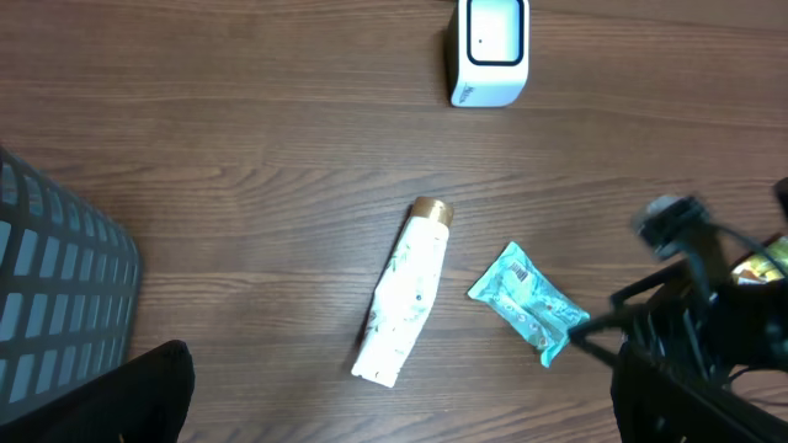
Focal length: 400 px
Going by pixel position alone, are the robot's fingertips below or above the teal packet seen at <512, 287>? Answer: The robot's fingertips appear below the teal packet seen at <512, 287> in the picture.
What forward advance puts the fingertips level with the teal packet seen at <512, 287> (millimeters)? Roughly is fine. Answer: The teal packet seen at <512, 287> lies ahead of the gripper tips, along the gripper axis, by 327 mm.
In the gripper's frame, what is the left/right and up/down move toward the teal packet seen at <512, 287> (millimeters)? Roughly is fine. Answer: To center the teal packet seen at <512, 287> on the tool axis, the gripper moves 140 mm to the right and 209 mm down.
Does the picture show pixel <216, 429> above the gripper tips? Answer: No.
